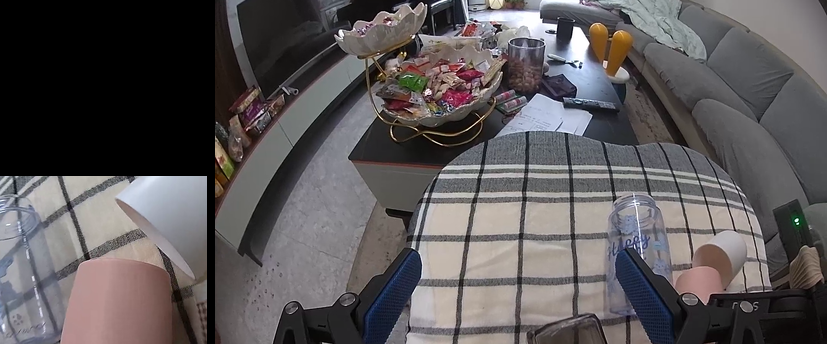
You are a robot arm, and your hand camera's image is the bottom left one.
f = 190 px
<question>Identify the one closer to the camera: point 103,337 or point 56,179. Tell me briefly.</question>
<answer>Point 103,337 is in front.</answer>
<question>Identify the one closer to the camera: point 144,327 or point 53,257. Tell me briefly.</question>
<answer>Point 144,327 is in front.</answer>
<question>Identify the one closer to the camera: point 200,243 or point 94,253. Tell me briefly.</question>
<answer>Point 200,243 is in front.</answer>
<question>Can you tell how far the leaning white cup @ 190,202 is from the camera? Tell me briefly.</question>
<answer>I'd estimate 7.8 centimetres.</answer>
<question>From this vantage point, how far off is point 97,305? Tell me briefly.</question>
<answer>9.0 centimetres or so.</answer>
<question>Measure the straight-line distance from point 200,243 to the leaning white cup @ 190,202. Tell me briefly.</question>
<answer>My estimate is 1.9 centimetres.</answer>
